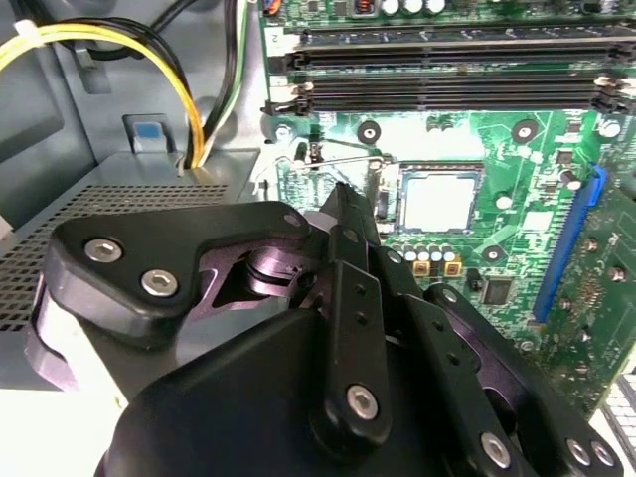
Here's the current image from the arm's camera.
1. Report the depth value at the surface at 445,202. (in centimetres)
20.9
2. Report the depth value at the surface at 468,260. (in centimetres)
23.6
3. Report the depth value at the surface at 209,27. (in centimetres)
18.4
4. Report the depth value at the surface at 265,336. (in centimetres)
7.8
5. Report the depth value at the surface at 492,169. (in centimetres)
20.2
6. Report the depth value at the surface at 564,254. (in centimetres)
21.6
